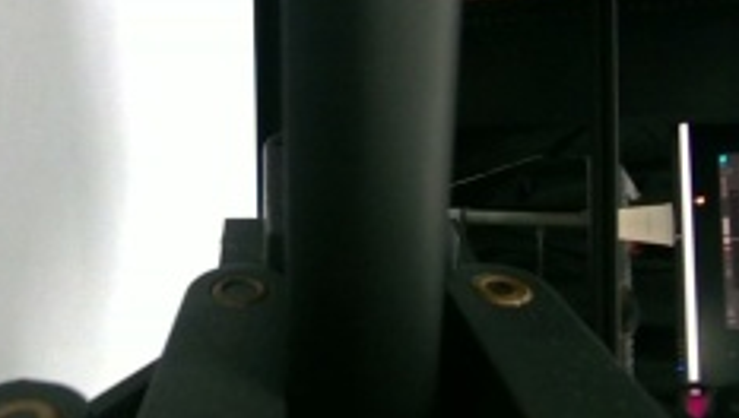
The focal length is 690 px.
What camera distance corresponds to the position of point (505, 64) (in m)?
2.011

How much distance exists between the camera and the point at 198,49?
19.3 centimetres

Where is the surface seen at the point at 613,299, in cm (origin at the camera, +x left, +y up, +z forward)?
(-36.6, -13.4, 112.8)

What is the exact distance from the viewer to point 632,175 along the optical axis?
1.676m

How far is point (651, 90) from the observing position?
5.406ft

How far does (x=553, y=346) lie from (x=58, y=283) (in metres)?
0.114

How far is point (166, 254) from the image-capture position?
0.595 ft

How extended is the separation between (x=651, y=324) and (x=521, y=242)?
1.128 feet

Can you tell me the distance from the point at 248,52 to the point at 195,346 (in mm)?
170

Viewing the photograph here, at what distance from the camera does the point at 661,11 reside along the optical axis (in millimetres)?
1710

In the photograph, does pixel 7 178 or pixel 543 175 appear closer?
pixel 7 178

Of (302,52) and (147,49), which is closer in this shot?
(302,52)

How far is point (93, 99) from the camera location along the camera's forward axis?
0.500 feet

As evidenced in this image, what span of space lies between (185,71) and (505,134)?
6.058ft

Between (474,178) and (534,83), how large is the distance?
1.038ft

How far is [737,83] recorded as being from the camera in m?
1.600

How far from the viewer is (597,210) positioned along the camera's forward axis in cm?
114.6

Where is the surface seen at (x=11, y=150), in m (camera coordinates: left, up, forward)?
(0.072, 0.011, 0.130)

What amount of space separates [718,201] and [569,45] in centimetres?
69.4

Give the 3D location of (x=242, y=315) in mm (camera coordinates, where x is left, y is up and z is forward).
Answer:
(13, -11, 71)

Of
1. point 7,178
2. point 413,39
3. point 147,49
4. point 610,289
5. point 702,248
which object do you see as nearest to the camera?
point 413,39

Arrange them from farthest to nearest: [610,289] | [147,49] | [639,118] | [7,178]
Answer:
1. [639,118]
2. [610,289]
3. [147,49]
4. [7,178]
